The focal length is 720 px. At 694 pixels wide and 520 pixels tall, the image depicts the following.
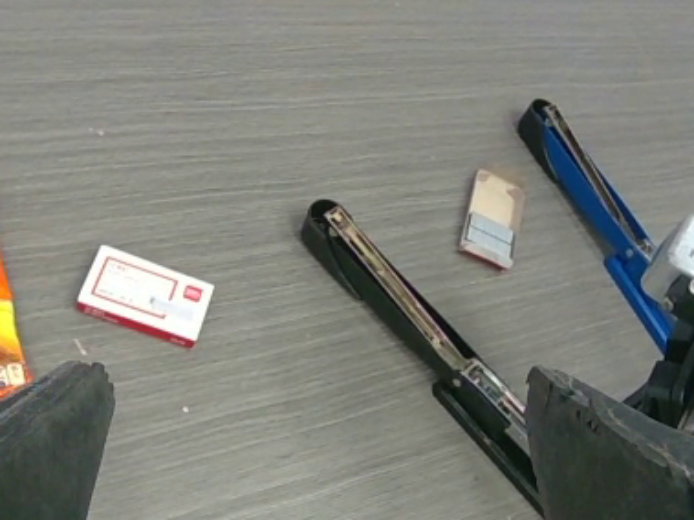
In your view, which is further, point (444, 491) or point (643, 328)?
point (643, 328)

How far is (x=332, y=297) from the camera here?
18.23 inches

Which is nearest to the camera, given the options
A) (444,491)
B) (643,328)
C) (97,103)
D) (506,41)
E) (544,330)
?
(444,491)

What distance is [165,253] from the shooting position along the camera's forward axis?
0.433 meters

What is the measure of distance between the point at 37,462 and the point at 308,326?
338mm

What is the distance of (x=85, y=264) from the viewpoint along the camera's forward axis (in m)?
0.411

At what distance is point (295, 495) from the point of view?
0.395 m

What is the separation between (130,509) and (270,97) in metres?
0.297

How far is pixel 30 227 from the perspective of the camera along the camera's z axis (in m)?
0.409

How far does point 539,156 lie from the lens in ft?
1.937

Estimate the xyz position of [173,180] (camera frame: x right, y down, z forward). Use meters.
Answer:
(-0.111, -0.051, 0.459)

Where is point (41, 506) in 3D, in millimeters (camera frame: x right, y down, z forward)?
(-49, 39, 111)

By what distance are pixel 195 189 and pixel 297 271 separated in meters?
0.084

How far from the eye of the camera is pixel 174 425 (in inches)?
15.29

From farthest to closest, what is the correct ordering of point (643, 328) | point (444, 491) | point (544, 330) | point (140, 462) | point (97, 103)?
point (643, 328), point (544, 330), point (97, 103), point (444, 491), point (140, 462)

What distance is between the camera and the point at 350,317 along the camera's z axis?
1.513 ft

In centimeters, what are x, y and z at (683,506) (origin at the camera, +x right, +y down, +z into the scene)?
(4.0, 2.9, 8.5)

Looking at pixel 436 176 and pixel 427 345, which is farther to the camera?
pixel 436 176

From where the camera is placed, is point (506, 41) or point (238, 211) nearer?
point (238, 211)

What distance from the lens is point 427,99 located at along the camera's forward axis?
579 millimetres

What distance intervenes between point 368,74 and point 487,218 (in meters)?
0.147

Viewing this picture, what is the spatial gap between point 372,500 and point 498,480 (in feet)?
0.290

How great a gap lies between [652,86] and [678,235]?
1.463 feet
